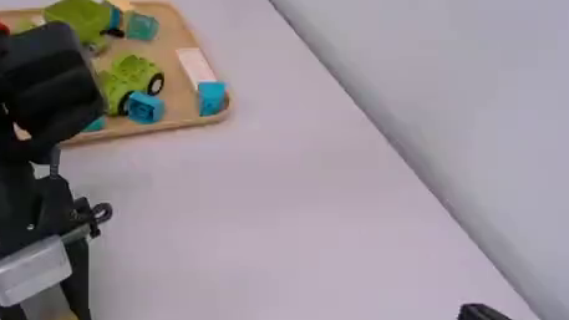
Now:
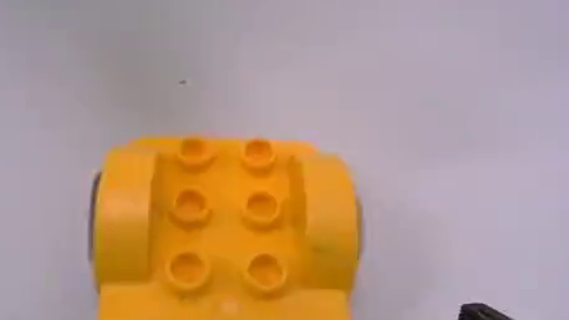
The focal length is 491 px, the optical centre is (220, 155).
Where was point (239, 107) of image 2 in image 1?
out of view
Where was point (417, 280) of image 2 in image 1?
out of view
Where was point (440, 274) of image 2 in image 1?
out of view
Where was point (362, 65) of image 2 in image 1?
out of view
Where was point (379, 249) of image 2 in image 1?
out of view
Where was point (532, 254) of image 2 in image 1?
out of view
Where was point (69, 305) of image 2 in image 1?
out of view
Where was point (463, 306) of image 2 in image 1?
on the gripper
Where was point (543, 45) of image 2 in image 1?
out of view
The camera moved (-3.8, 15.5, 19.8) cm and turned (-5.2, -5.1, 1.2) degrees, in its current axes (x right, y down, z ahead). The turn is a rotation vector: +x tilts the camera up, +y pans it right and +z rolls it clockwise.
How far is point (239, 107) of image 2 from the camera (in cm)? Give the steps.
Same point in image 1: out of view, so can't triangulate
Estimated depth ≈ 16.3 cm
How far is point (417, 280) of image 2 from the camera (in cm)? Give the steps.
Same point in image 1: out of view, so can't triangulate
Estimated depth ≈ 12.6 cm
